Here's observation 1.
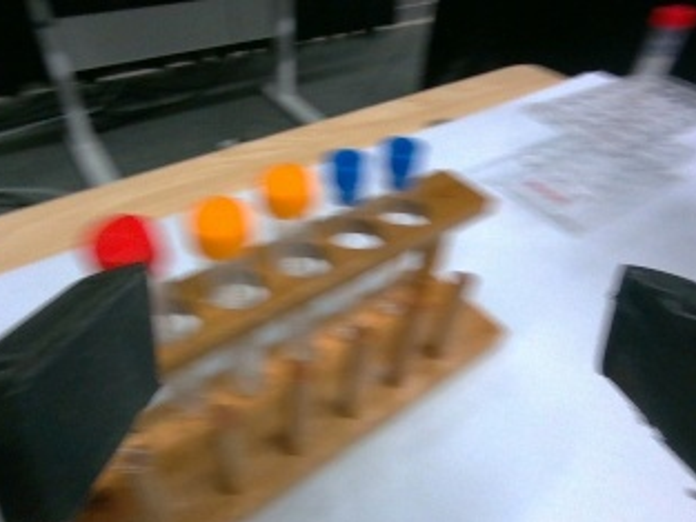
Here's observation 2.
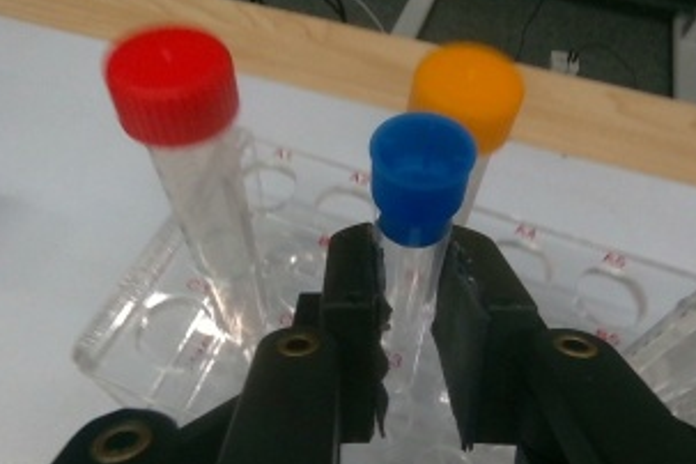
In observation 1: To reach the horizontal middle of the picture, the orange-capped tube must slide right.
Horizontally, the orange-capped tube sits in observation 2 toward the right.
